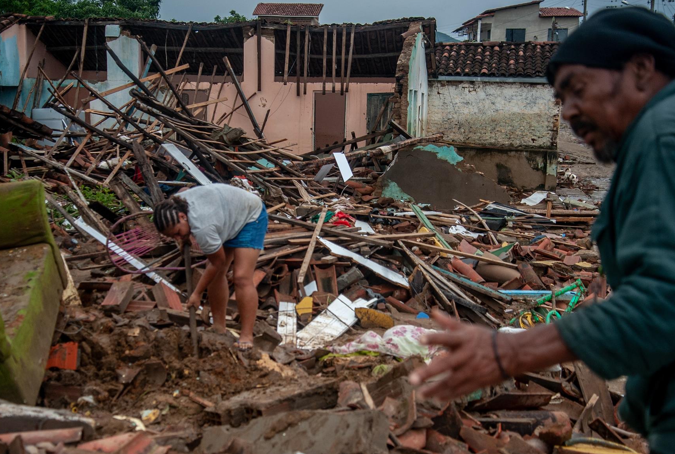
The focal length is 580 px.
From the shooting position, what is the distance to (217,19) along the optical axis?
130 ft

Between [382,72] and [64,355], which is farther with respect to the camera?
[382,72]

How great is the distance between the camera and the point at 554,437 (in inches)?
143

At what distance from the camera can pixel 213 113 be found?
57.2 ft

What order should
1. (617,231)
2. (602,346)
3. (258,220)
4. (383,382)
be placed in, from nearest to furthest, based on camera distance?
(602,346) < (617,231) < (383,382) < (258,220)

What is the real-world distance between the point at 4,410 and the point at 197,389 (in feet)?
4.79

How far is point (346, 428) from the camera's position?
9.57 feet

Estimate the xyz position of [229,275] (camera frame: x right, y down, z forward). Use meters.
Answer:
(-1.18, 0.53, 6.34)

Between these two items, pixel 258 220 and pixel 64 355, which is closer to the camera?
pixel 64 355

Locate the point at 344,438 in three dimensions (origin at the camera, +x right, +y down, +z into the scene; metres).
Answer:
(0.04, 1.04, 2.85)

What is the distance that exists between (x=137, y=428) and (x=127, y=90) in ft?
58.0

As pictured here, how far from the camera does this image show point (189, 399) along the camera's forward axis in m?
4.01

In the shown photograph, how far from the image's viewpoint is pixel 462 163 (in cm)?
1352

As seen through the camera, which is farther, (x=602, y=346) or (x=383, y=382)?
(x=383, y=382)

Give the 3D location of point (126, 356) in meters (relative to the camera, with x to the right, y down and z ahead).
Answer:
(-1.60, 0.98, 4.39)

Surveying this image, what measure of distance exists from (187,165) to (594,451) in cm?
817

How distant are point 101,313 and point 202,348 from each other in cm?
96

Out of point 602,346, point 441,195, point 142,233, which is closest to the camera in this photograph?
point 602,346

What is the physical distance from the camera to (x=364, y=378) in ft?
14.3

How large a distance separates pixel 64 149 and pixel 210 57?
9.71m

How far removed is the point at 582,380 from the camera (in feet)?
15.7

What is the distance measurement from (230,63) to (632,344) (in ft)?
66.9

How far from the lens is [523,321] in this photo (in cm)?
666
